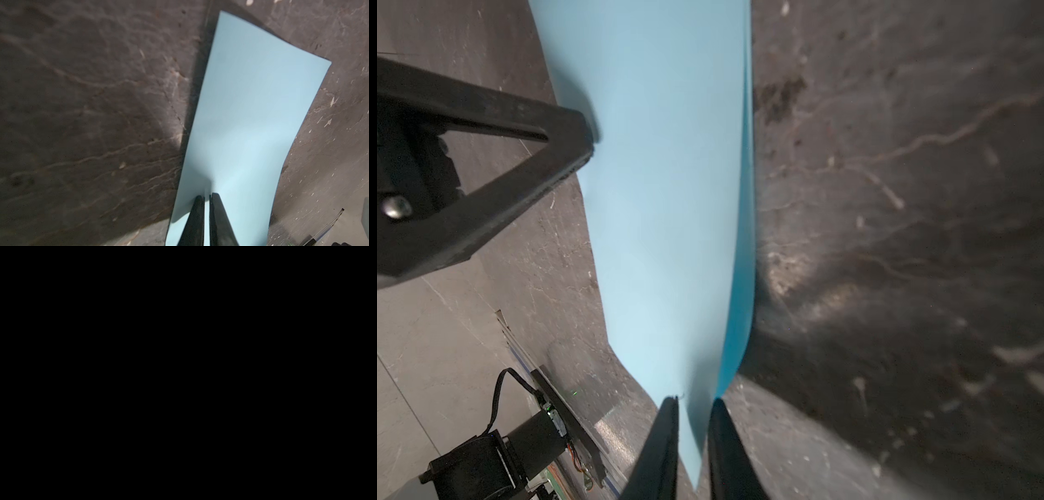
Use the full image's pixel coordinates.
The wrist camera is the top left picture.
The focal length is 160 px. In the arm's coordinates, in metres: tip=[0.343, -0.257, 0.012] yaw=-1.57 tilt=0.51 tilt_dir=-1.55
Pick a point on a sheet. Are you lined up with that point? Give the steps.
Sheet: pixel (245, 104)
Where the gripper would land: (202, 200)
Gap right in the picture ~ 0.024 m
Gap up in the picture ~ 0.056 m
Picture right, in the arm's axes = (cos(yaw), sin(yaw)) = (cos(-1.57), sin(-1.57)) = (0.001, -1.000)
Picture up, in the arm's axes = (-sin(yaw), cos(yaw)) = (1.000, 0.001)
Move = gap right * picture right + gap up * picture up = 0.024 * (0.001, -1.000) + 0.056 * (1.000, 0.001) = (0.056, -0.024) m
Goal = tip + move = (0.343, -0.257) + (0.056, -0.024) = (0.399, -0.281) m
Distance to move = sqrt(0.056**2 + (-0.024)**2) = 0.061 m
Lined up (within 0.02 m)? 0.061 >= 0.02, so no
